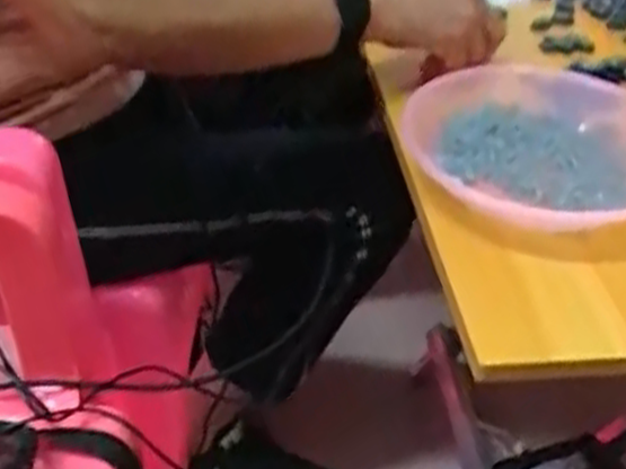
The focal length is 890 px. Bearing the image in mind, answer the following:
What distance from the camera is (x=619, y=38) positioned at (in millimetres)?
792

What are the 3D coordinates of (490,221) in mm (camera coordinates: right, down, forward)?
(110, -8, 558)

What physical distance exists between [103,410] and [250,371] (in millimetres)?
179

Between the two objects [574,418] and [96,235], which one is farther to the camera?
[574,418]

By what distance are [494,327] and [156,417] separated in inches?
13.06

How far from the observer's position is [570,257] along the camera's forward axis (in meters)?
0.558

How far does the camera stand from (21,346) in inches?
34.10

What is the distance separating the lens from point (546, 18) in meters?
0.806

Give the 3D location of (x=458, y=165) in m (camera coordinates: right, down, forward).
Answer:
(0.099, -0.047, 0.609)

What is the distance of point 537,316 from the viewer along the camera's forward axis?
1.709ft

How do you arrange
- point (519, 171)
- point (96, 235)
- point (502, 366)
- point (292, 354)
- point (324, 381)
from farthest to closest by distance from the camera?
point (324, 381), point (292, 354), point (96, 235), point (519, 171), point (502, 366)

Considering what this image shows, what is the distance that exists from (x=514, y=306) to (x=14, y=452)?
37.6 centimetres

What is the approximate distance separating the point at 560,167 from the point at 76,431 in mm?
401

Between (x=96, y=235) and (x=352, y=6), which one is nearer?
(x=352, y=6)

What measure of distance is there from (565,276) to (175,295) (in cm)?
41.0

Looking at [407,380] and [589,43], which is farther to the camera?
[407,380]

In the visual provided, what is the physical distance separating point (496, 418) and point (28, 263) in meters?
0.591

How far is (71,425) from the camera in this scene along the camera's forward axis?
25.76 inches

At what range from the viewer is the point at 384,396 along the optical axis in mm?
1061

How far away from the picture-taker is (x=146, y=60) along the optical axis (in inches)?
26.98

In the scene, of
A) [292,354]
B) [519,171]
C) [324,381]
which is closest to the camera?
[519,171]

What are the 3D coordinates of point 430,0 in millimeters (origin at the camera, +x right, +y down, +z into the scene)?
(91, -181, 689)

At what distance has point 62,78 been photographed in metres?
0.702
